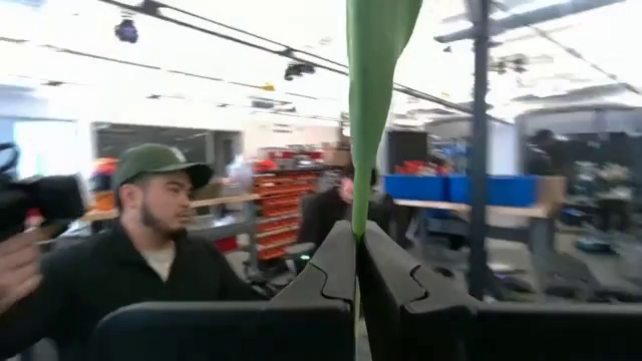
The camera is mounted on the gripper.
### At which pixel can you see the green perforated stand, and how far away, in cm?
No green perforated stand in view, so I can't say.

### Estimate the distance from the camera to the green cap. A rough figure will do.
I'd estimate 71 centimetres.

